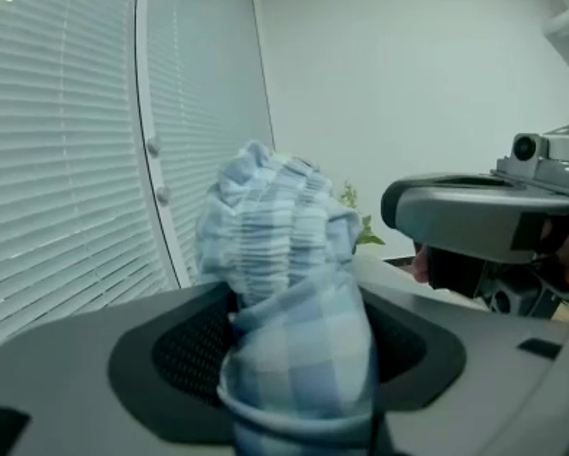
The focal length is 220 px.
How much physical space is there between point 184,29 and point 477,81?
1.877 metres

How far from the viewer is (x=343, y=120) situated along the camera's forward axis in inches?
50.39

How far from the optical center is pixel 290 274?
0.256ft

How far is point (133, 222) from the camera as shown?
14.44 inches

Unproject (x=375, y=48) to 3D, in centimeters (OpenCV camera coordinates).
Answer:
(63.1, -119.0, 108.6)

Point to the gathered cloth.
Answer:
[290,290]

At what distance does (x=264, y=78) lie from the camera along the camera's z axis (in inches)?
46.16

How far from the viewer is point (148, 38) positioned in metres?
0.323

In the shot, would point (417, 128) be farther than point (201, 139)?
Yes

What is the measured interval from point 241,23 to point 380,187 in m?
1.315

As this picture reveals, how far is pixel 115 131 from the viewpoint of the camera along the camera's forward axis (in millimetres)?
307

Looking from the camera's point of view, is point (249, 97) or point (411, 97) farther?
point (411, 97)

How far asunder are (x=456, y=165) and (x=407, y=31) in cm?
104.0

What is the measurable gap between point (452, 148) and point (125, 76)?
177.5 cm

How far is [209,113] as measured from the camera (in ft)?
1.987

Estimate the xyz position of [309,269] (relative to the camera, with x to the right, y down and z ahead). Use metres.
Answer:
(0.009, 0.015, 0.078)

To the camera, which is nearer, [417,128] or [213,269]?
[213,269]

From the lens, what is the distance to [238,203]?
8.5 centimetres
